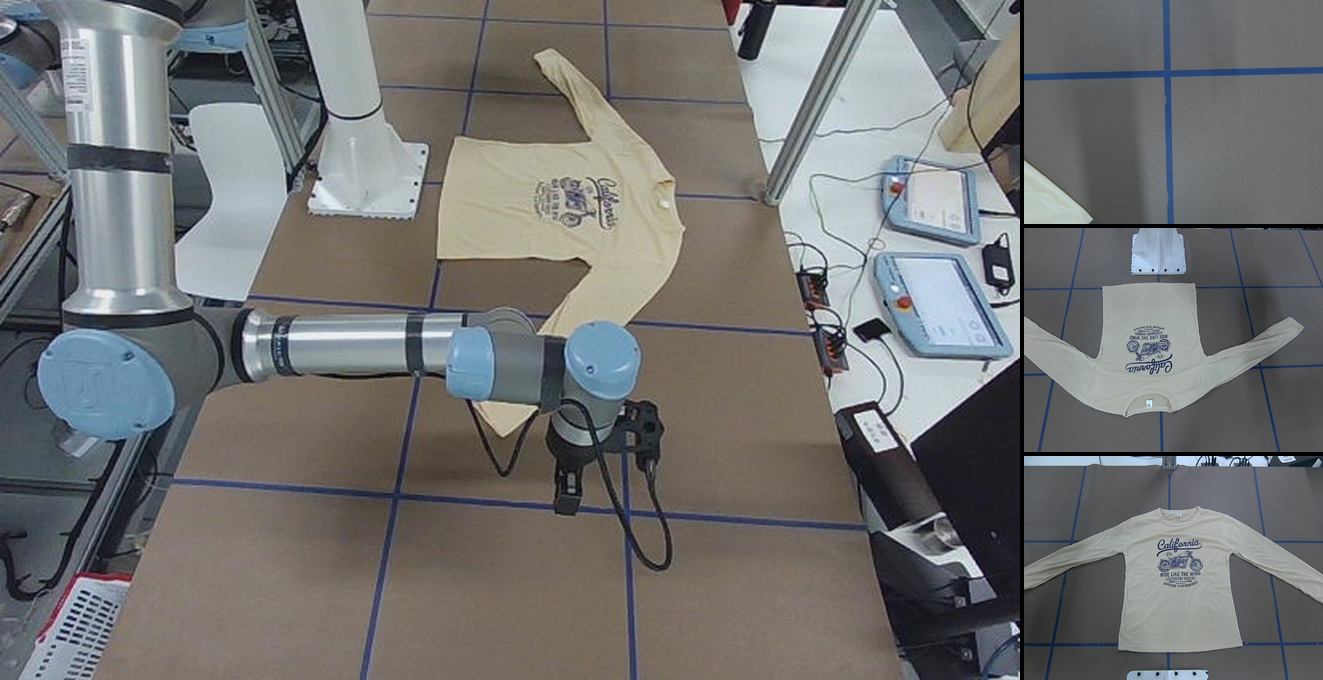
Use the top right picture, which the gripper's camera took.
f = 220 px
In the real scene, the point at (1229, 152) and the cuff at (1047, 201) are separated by 29 centimeters, point to point.
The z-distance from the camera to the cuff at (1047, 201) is 33 centimeters.
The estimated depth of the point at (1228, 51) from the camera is 32 centimeters.
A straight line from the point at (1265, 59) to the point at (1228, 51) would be 6 centimeters long.
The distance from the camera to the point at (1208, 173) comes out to 34 centimeters.
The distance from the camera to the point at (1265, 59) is 33 centimeters.
